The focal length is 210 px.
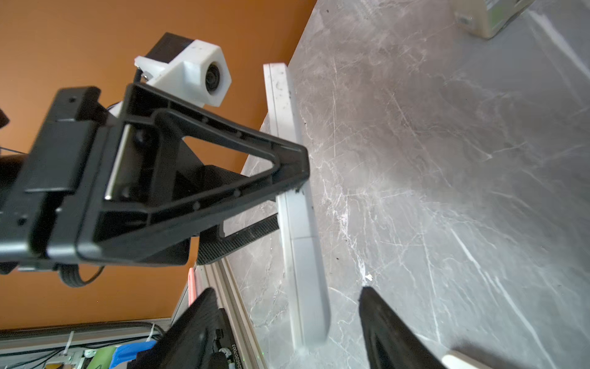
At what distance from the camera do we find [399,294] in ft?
0.683

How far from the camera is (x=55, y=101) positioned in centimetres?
7.9

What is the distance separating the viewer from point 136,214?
0.074m

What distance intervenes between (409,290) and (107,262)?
228 mm

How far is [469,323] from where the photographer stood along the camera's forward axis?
16.9cm

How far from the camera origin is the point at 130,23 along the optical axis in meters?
0.355

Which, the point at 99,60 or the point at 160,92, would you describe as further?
the point at 99,60

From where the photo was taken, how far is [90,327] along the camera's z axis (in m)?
0.515

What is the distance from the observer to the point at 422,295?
19.5cm

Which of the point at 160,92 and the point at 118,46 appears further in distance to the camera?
the point at 118,46

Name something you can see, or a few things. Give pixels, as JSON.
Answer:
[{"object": "remote", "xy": [301, 243]}]

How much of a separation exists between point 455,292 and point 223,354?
0.373 metres

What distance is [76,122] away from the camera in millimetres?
78

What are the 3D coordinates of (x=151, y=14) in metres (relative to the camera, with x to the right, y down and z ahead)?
(-0.264, -0.292, 0.365)

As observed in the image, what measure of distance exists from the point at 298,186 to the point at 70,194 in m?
0.087

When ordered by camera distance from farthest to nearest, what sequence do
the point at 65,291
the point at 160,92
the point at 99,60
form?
the point at 65,291
the point at 99,60
the point at 160,92

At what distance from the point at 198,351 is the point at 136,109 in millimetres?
96

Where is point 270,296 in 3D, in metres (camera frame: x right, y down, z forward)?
(-0.041, 0.169, 0.340)
